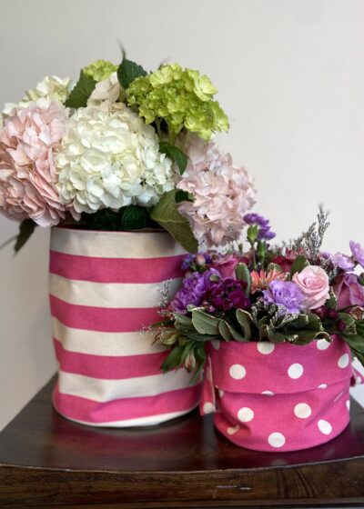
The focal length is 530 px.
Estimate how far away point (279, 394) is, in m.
0.651
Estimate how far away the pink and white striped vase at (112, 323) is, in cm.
75.0
